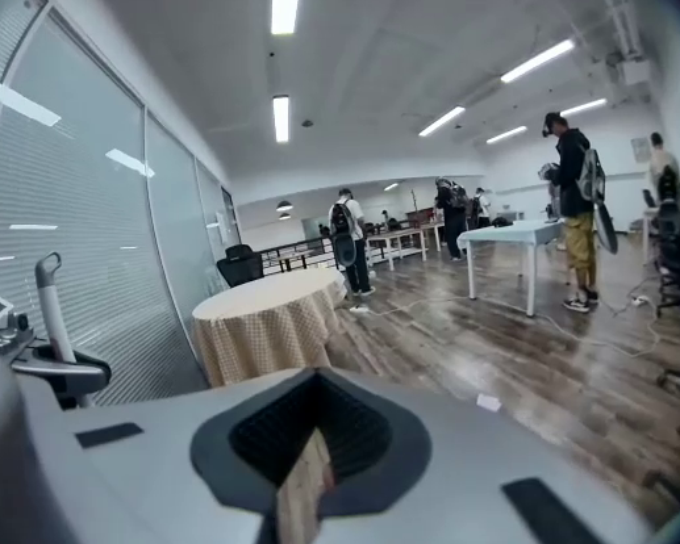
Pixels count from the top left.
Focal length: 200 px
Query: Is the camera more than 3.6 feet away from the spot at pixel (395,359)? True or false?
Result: True
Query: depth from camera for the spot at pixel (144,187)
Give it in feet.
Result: Approximately 3.0 feet.
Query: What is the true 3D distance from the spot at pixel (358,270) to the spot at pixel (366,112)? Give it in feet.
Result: Close to 11.4 feet.
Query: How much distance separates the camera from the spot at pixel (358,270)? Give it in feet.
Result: About 9.4 feet from the camera.
